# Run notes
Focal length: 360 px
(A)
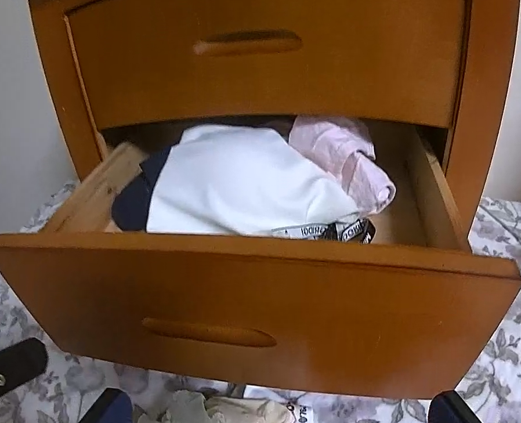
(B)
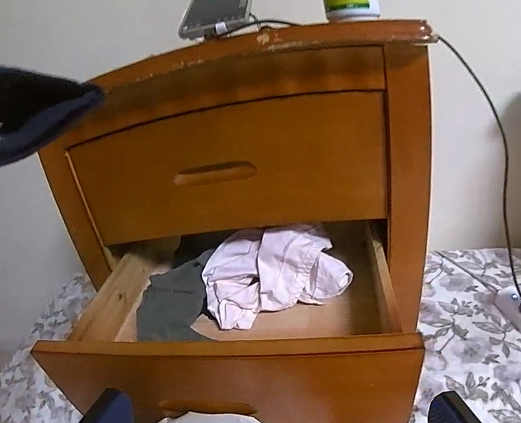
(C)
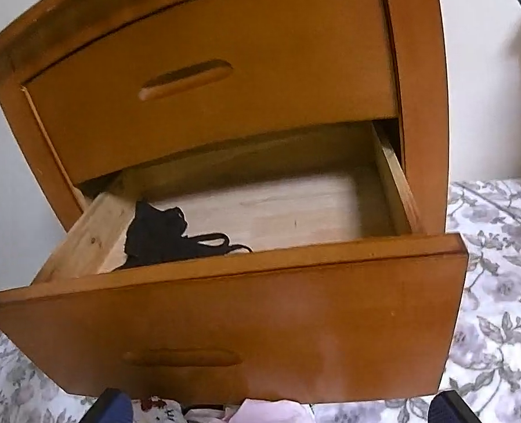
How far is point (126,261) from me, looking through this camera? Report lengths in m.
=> 0.408
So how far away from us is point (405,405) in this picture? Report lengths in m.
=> 0.328
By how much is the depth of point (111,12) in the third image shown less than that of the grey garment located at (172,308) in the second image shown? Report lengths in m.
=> 0.135
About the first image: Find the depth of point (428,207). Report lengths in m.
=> 0.319
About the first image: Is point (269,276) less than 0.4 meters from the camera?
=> yes
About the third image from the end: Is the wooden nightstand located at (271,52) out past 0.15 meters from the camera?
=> yes
